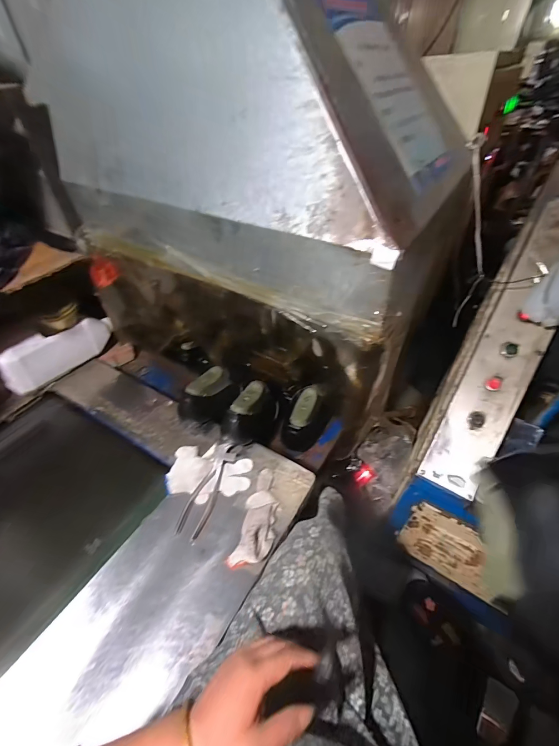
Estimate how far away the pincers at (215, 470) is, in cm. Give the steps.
Edge pixels: (235, 447), (191, 539)
Actual size ≈ 19.4 cm
Apparent size = √((235 − 191)² + (539 − 447)²) = 102 px
Focal length ≈ 330 px
Depth = focal length × actual size / apparent size = 330 × 19.4 / 102 = 62.8 cm
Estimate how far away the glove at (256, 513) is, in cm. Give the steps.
Edge pixels: (268, 468), (235, 569)
Actual size ≈ 18.7 cm
Apparent size = √((268 − 235)² + (569 − 468)²) = 106 px
Depth = focal length × actual size / apparent size = 330 × 18.7 / 106 = 58.2 cm
